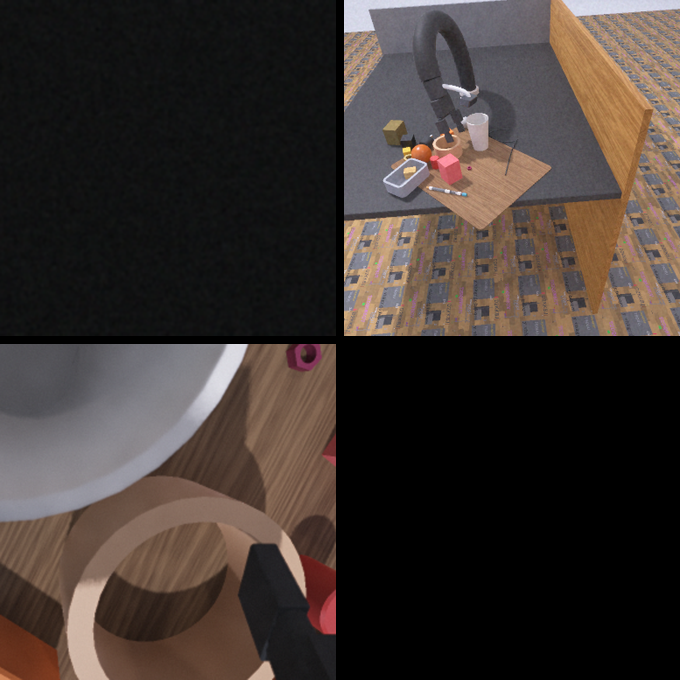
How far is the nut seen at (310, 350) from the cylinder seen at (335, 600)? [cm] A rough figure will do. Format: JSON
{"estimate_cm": 11}
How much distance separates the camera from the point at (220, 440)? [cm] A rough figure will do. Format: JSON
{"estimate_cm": 19}
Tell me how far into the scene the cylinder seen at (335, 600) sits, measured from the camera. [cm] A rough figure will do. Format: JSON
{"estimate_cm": 18}
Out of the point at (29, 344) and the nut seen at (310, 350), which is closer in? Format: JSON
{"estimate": "point at (29, 344)"}
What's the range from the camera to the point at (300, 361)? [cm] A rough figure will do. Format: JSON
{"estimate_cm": 18}
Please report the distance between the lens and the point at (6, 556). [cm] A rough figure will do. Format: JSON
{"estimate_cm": 17}
